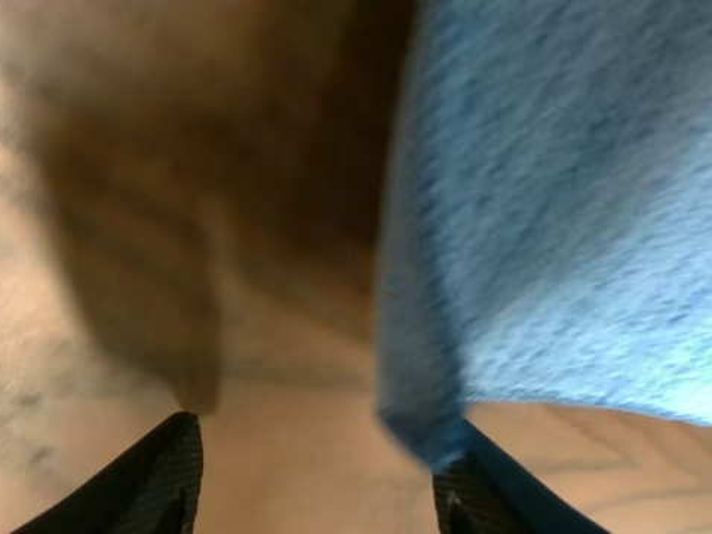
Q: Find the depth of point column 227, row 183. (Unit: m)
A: 0.073 meters
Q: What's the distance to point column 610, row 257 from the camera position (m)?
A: 0.112 meters
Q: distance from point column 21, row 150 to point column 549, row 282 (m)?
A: 0.102 meters
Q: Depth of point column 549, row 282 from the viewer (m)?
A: 0.110 meters
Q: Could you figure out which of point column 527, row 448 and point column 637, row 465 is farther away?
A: Point column 637, row 465
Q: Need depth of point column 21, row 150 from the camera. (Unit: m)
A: 0.060 meters
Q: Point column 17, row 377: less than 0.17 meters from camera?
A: Yes
